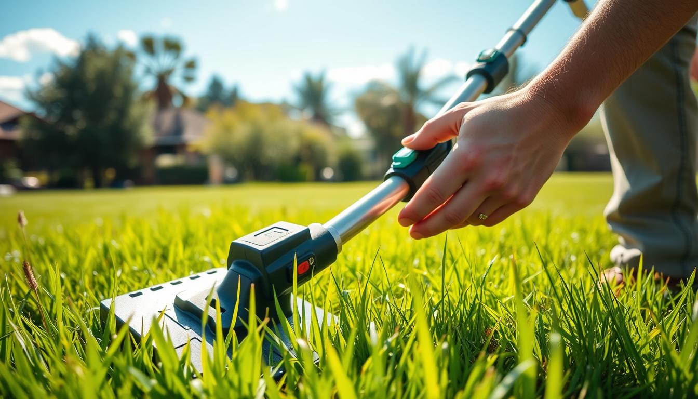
Camera-to-black plastic housing at pixel (421, 167) range?
18.3 inches
what is the distance from camera to the spot at pixel (649, 97) minus the distance to the spot at pixel (509, 332)
7.9 inches
depth from camera for the trimmer guard at pixel (190, 324)
15.1 inches
Give me the range from the camera to the spot at pixel (674, 61).
22.0 inches
Are the camera and the spot at pixel (573, 84) more than 10 inches apart?
yes
How much is the distance from the trimmer guard at pixel (190, 324) to the black plastic housing at pixel (421, 167)?
9.7 inches
